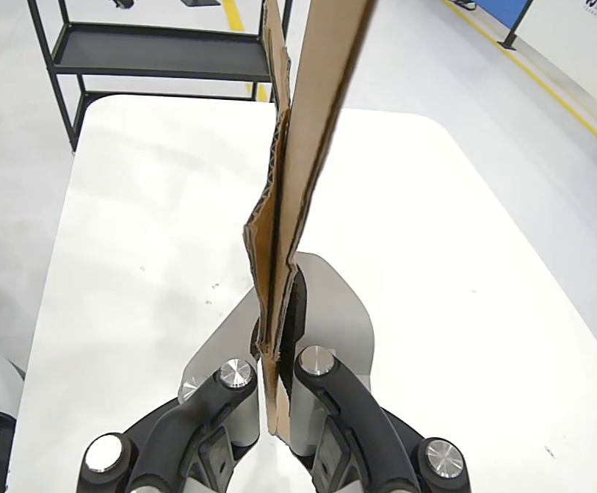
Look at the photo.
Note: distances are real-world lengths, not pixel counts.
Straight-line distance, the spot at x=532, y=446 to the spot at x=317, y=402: 0.35 meters.
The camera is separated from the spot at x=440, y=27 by 3.37 meters.
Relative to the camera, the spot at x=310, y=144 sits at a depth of 0.06 meters.
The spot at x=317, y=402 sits 0.08 meters from the camera.
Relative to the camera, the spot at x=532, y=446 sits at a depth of 0.31 meters.
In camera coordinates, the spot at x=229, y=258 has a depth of 0.38 meters.
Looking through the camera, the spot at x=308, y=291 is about 0.11 meters away.
